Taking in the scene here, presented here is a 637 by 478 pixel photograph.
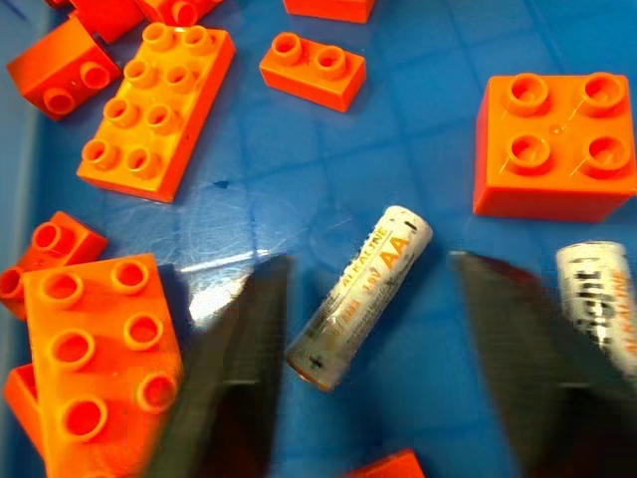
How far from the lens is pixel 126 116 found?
13.0cm

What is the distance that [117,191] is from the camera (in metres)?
0.136

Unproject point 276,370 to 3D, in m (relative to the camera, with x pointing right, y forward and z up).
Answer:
(-0.009, 0.087, -0.029)

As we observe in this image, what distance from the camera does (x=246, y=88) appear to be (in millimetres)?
144

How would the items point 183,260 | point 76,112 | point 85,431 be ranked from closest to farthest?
point 85,431, point 183,260, point 76,112

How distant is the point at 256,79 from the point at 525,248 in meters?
0.107

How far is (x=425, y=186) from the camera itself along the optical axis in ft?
0.394

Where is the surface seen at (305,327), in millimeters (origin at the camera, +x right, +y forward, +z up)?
(-3, 102, -23)

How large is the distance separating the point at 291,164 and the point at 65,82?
91 millimetres

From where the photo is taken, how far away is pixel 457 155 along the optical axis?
122mm

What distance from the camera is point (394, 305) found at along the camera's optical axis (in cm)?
11.0

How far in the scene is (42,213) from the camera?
0.453ft

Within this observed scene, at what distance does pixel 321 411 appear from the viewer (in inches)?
4.07

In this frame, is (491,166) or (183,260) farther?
(183,260)

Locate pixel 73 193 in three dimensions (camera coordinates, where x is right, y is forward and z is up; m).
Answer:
(-0.086, 0.139, 0.016)

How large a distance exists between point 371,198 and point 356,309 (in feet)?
0.128

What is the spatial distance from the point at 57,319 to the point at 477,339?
102 millimetres

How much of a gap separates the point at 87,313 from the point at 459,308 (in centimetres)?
9.8

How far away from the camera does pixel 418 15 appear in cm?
14.3

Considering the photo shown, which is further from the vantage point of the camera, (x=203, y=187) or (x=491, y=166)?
(x=203, y=187)

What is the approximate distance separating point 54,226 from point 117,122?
0.039 metres

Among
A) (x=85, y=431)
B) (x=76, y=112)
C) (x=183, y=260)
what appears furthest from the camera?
(x=76, y=112)

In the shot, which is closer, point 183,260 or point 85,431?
point 85,431
